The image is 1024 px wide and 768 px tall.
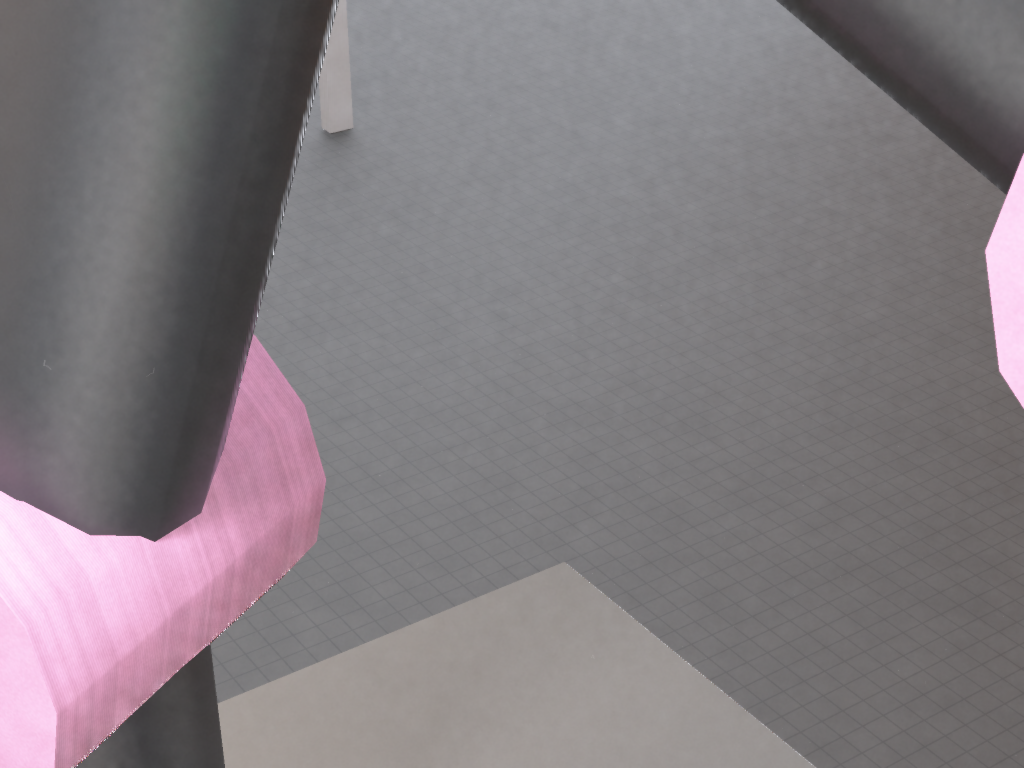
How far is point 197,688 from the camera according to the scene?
42.0 centimetres

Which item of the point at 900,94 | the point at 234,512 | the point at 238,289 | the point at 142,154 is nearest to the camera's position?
the point at 900,94

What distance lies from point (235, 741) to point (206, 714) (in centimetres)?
21.3

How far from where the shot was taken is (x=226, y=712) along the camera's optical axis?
0.65 metres

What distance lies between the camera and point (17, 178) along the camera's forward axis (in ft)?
1.02

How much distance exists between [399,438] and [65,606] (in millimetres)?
2164

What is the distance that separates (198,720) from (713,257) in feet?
8.75

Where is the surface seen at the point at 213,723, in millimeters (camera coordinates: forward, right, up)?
(433, -74, -85)

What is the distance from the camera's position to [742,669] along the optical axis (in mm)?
2052

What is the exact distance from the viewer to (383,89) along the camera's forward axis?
3.79m

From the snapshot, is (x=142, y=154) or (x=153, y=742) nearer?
(x=142, y=154)

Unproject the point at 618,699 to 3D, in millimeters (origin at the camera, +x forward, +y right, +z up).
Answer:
(652, 40, -118)

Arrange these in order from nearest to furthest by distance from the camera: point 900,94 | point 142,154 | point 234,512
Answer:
1. point 900,94
2. point 142,154
3. point 234,512

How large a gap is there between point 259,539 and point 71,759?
6.8cm

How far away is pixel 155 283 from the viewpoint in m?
0.32

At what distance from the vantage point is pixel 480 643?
2.237 feet

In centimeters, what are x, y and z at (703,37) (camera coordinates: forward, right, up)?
(408.4, 45.0, 81.4)

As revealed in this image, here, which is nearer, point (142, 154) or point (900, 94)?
point (900, 94)

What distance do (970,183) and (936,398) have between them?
2.791 ft

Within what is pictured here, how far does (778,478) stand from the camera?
241.4cm

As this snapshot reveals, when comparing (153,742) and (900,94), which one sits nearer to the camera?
(900,94)

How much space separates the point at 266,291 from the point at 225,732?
2.34 m

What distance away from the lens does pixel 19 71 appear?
298mm
